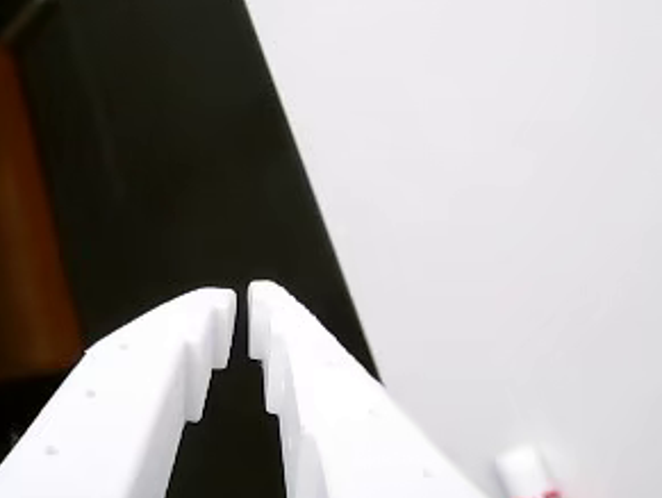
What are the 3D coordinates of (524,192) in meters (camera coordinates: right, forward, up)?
(0.084, 0.365, 0.025)

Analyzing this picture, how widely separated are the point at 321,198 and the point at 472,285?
9.7cm

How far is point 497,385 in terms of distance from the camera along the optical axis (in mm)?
375

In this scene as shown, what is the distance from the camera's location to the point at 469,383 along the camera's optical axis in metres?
0.383

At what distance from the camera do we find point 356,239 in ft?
1.383

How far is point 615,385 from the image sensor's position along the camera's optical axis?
1.128ft

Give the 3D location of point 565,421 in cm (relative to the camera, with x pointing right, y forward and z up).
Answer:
(9.6, 35.7, -7.1)

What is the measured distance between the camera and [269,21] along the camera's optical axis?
0.457m

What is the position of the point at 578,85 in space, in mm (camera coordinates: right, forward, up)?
(103, 350, 69)

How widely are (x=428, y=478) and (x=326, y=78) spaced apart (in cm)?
35.9

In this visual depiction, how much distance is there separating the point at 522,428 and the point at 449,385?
0.123ft

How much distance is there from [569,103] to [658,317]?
9.3cm

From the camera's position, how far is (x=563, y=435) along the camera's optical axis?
358 mm

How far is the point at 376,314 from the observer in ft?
1.359

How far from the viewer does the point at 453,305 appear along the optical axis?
388 millimetres

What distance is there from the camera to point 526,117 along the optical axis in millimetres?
363
